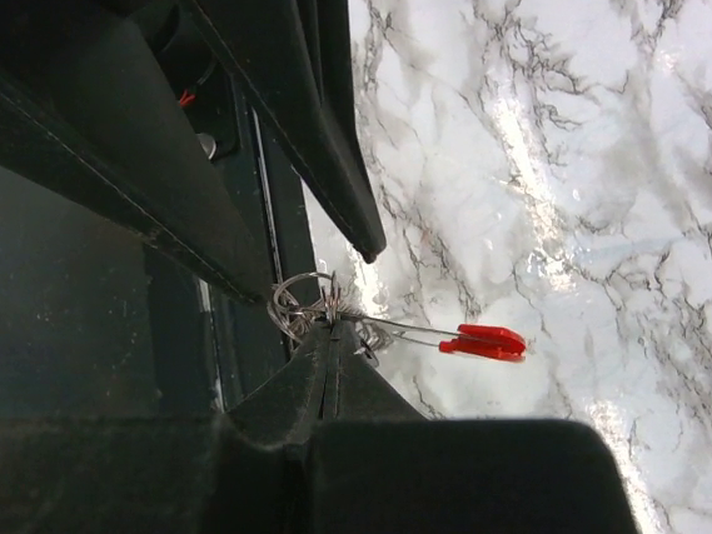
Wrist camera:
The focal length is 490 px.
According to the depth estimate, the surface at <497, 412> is thirty-four centimetres from the camera.
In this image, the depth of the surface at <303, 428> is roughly seven centimetres.
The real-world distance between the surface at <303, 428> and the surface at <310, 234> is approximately thirty-four centimetres.
